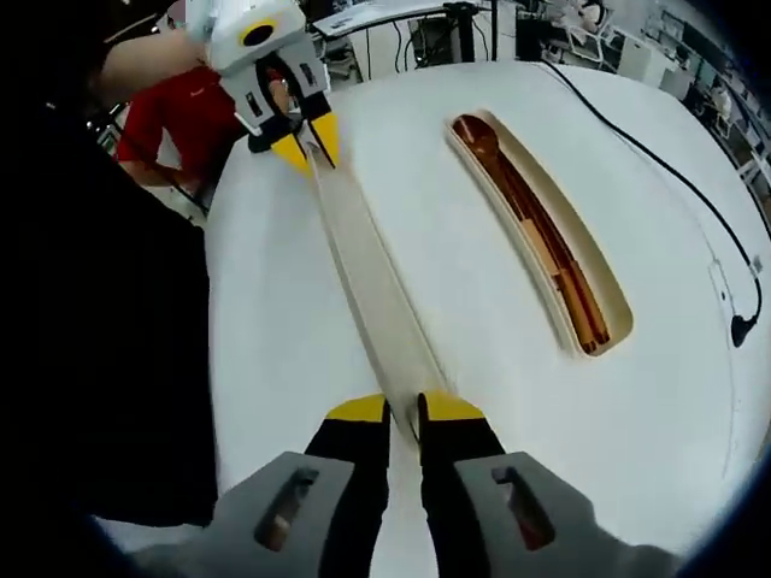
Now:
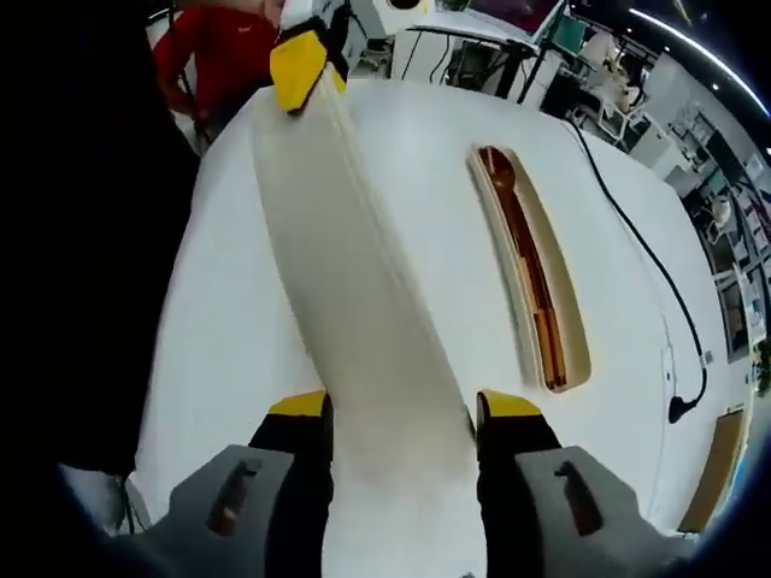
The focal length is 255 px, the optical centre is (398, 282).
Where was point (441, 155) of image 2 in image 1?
[419, 142]
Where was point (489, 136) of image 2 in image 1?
[462, 105]
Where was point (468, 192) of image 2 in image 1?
[455, 169]
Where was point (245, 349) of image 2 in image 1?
[284, 384]
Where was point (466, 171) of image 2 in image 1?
[448, 149]
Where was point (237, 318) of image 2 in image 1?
[272, 357]
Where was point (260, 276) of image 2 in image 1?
[282, 314]
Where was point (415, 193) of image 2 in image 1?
[402, 189]
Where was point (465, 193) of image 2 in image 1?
[452, 171]
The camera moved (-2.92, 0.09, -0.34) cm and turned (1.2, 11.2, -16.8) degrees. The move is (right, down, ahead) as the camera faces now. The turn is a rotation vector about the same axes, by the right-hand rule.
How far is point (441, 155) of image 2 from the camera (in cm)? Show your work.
In image 1: (419, 142)
Lens distortion: too large to triangulate
Estimated depth ≈ 24.0 cm
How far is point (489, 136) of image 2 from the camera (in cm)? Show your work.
In image 1: (462, 105)
Lens distortion: too large to triangulate
Estimated depth ≈ 27.3 cm
